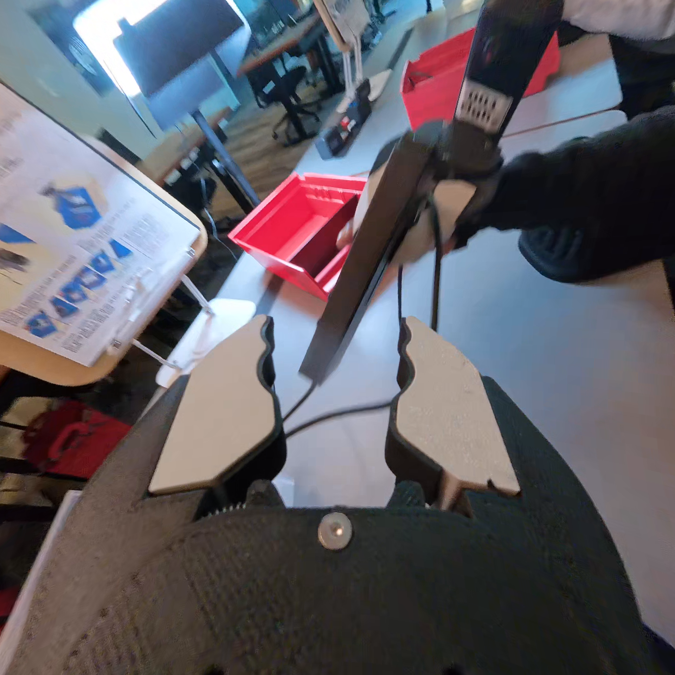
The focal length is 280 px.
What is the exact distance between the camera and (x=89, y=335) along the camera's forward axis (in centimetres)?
40.5

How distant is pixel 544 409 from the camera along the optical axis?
0.30 meters

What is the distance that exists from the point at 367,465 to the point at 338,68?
16.623 ft

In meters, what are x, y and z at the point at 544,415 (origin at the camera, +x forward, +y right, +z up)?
(0.294, 0.215, -0.081)

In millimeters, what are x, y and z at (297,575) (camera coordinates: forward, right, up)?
(45, -6, -37)

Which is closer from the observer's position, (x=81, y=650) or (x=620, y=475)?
(x=81, y=650)

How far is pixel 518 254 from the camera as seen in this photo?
408mm

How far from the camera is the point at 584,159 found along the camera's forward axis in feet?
0.90

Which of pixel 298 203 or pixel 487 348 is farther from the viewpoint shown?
pixel 298 203

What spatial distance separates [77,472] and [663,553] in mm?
1988

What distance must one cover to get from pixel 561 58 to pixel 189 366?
104.8cm

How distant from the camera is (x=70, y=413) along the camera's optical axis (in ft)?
5.09

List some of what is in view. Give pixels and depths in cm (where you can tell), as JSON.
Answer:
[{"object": "stand", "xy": [73, 237], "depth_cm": 40.7}, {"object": "open red bin", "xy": [292, 233], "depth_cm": 67.7}, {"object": "power strip", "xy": [343, 124]}, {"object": "grey table", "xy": [529, 365], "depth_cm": 32.5}, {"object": "long black USB hub", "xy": [365, 255], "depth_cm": 17.5}]

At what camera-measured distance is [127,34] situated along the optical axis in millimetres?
372

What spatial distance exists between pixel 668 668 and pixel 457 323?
0.31m

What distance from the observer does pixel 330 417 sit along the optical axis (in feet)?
1.29

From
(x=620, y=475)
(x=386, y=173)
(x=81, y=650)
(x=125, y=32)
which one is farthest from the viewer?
(x=125, y=32)

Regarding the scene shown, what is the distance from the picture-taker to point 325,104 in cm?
338.9
